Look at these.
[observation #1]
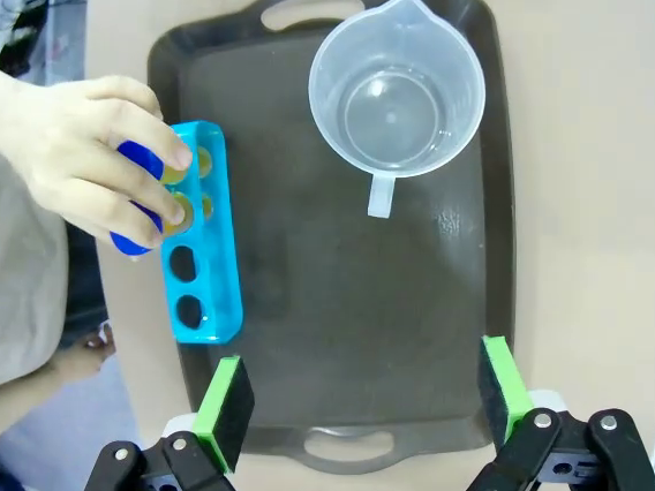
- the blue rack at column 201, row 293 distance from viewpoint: 30cm.
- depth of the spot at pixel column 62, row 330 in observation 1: 47cm.
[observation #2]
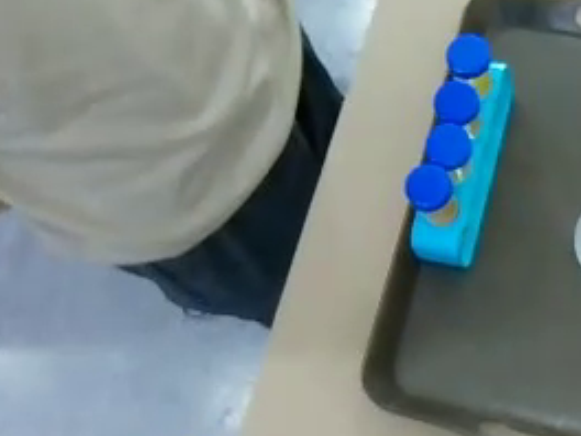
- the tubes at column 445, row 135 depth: 57cm.
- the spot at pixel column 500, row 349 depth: 62cm.
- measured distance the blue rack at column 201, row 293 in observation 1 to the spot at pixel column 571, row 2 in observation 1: 40cm.
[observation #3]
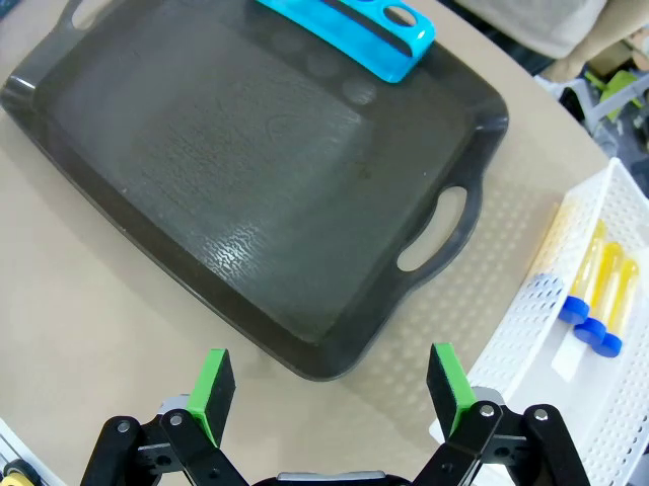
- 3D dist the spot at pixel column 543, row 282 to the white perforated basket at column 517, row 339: 5cm.
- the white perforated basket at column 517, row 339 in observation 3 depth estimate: 24cm.
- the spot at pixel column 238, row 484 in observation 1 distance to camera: 41cm.
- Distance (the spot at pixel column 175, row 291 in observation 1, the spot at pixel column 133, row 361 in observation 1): 15cm.
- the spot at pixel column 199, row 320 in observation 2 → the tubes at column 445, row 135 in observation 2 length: 124cm.
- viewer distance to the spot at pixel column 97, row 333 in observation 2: 181cm.
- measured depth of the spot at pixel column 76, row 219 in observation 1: 20cm.
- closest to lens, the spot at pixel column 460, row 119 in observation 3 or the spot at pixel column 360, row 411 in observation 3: The spot at pixel column 360, row 411 in observation 3.
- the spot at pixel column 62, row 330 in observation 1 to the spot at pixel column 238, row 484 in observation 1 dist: 30cm.
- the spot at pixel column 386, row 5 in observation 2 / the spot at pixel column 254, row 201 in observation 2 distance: 24cm.
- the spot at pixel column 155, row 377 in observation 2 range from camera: 173cm.
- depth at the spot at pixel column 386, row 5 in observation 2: 76cm.
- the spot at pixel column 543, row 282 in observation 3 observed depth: 25cm.
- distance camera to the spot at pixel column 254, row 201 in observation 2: 80cm.
